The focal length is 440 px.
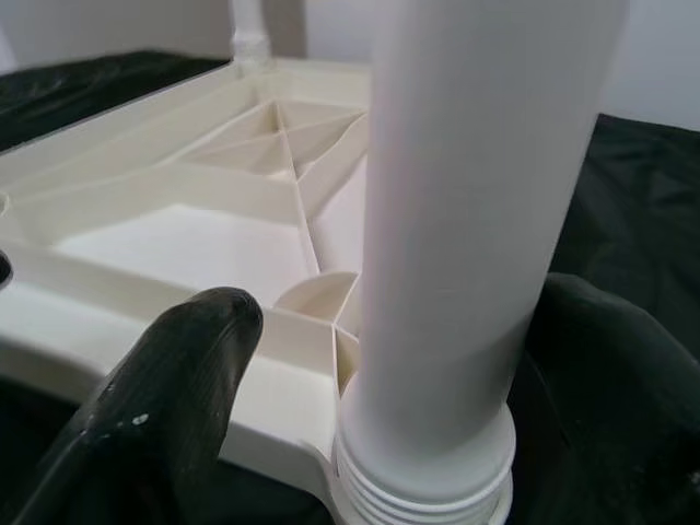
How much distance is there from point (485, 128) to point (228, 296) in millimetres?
56

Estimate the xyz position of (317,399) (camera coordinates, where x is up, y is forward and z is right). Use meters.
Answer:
(-0.046, 0.142, -0.011)

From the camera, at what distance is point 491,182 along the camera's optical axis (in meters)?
0.06

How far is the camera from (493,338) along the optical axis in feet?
0.25

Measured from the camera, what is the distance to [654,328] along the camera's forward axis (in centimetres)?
6.9

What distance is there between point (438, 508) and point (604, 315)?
0.168 ft

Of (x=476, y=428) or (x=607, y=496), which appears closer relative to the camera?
(x=607, y=496)

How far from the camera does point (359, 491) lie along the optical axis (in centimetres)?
10.0

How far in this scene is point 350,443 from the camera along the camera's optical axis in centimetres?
10.0

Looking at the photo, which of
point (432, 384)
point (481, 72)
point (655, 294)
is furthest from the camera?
point (655, 294)

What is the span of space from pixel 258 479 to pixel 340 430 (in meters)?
0.06

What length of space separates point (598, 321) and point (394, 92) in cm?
4.9

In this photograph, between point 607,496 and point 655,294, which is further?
point 655,294

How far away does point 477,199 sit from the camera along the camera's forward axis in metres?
0.06

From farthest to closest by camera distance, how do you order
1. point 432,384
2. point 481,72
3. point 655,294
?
point 655,294 → point 432,384 → point 481,72

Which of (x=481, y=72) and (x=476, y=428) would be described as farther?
(x=476, y=428)

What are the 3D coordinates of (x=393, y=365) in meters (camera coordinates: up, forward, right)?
(-0.020, 0.082, 0.008)

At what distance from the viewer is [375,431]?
94 millimetres

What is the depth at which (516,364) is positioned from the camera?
8.4 cm

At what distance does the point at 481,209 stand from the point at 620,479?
1.69 inches

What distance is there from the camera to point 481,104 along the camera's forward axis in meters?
0.06

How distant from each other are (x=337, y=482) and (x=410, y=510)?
0.098 feet

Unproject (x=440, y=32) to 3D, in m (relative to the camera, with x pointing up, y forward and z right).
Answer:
(0.029, 0.056, 0.011)
